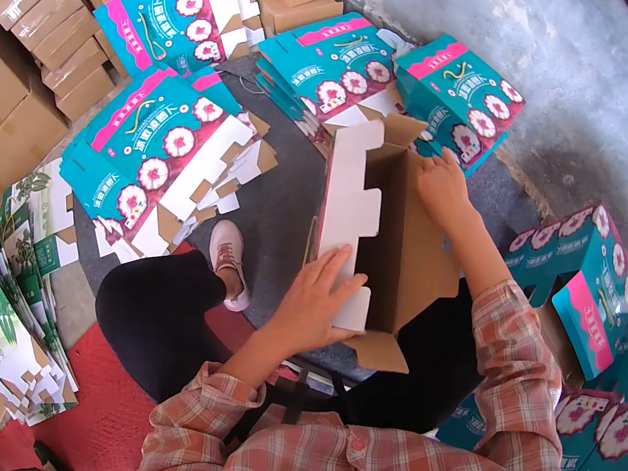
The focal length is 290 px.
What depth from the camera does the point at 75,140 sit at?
0.656 meters

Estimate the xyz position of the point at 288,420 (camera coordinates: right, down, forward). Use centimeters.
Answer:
(-3.4, 27.5, 36.2)

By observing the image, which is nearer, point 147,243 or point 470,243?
point 470,243

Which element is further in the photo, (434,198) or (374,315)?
(374,315)

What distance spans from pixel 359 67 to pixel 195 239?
796 mm

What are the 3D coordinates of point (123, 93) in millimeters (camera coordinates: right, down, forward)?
(-626, -472, 714)

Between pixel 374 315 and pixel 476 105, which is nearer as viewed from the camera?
pixel 374 315

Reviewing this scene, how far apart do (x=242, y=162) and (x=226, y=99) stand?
0.234 meters

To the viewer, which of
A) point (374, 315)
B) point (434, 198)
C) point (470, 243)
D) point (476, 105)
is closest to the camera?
point (470, 243)

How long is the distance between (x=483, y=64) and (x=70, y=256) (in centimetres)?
157.1

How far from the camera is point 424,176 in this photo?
0.383 m

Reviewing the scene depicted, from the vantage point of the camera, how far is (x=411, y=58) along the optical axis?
27.70 inches

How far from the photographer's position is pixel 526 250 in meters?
0.752

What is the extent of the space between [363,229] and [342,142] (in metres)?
0.164

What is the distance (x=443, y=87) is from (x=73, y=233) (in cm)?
129.2

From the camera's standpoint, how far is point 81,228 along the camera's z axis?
0.767 metres

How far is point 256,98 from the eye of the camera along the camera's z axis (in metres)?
0.941

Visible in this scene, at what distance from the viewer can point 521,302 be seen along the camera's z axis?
10.44 inches

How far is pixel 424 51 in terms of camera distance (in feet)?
2.376

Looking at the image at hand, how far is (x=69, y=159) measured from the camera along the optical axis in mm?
638

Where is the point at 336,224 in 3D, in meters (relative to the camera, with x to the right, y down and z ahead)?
(0.034, -0.017, 0.427)

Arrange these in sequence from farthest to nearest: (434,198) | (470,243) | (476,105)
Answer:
(476,105) > (434,198) > (470,243)

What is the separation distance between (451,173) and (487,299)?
176mm
